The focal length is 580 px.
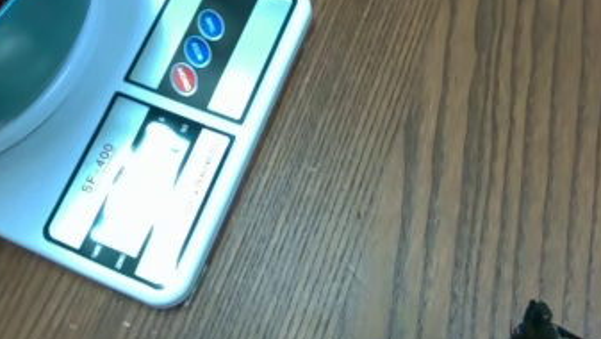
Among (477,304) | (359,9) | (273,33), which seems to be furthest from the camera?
(359,9)

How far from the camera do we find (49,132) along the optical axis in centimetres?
23.5

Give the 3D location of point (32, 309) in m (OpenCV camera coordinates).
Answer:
(-0.111, 0.058, 0.233)

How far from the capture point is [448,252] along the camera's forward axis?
233 millimetres

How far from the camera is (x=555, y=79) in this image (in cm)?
25.5

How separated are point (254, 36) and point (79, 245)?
114mm

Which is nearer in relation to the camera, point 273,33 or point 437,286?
point 437,286

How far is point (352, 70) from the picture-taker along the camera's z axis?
10.31 inches

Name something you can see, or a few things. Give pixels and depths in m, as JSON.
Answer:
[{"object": "display", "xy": [152, 177], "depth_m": 0.230}]

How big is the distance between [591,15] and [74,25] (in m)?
0.22

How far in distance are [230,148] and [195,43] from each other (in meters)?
0.05

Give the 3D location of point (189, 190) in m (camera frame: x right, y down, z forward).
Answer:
(-0.045, 0.008, 0.230)

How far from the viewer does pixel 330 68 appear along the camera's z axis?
0.26 m

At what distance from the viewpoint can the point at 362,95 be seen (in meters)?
0.26

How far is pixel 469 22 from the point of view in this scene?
267 mm

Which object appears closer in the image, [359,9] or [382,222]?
[382,222]

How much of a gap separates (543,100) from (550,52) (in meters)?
0.02

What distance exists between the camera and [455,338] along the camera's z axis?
0.22 m
